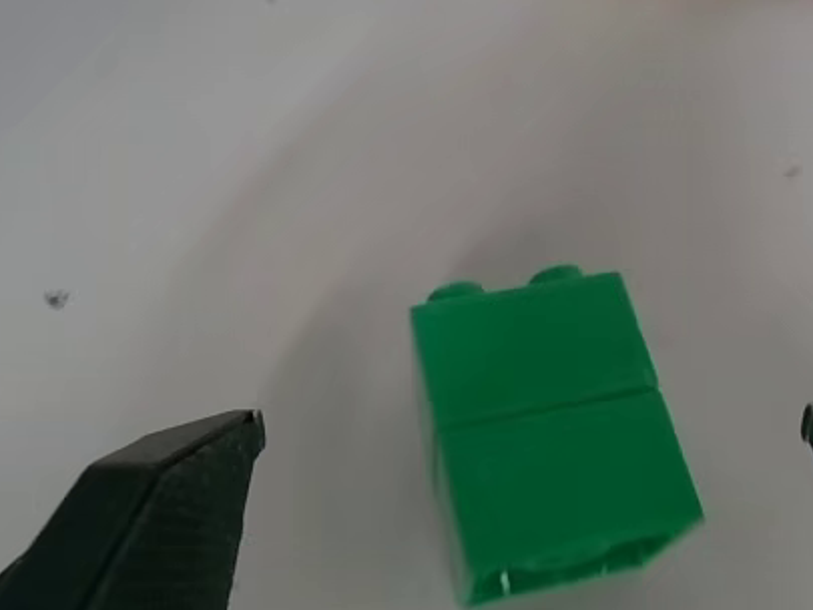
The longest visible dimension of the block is 4.7 centimeters.
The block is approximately 3.3 centimeters in width.
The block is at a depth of 10.7 centimeters.
